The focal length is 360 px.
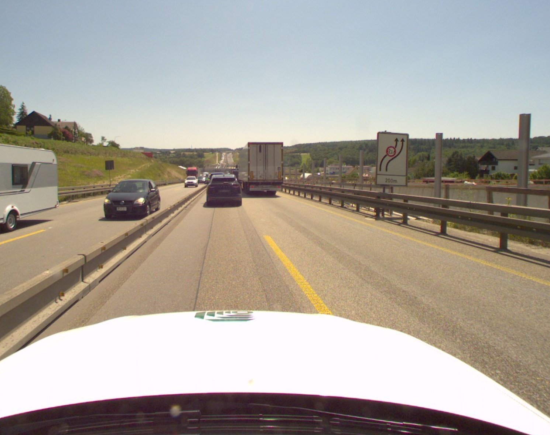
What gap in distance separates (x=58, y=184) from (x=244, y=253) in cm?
910

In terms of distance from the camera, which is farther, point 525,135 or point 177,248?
point 525,135

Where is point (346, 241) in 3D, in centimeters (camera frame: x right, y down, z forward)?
(157, 50, 873)

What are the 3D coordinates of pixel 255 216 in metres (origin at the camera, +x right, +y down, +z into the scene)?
(-0.83, -0.07, 13.73)

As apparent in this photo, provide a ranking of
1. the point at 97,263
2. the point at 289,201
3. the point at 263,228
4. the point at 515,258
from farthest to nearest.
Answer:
the point at 289,201
the point at 263,228
the point at 515,258
the point at 97,263

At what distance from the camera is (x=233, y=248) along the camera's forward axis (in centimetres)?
759

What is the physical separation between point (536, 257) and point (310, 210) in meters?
9.38

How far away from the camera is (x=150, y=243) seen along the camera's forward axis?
7.96 meters

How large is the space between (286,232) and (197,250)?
10.6 feet

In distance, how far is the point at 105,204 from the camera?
18886 mm

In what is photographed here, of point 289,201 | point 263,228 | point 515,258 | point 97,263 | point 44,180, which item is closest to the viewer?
point 97,263

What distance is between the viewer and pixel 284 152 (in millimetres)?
26078

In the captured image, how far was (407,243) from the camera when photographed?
8.67m

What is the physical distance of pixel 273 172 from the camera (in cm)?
2618

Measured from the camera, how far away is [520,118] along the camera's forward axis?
1399 cm

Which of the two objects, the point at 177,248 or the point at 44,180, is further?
the point at 44,180

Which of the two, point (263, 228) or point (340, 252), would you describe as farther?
point (263, 228)

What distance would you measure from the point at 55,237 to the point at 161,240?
2849 millimetres

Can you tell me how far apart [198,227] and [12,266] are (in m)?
5.49

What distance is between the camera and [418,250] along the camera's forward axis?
25.8 ft

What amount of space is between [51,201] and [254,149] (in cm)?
1606

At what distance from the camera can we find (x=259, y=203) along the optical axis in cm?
1971

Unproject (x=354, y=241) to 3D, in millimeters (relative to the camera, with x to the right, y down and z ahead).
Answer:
(1764, 509, 8785)
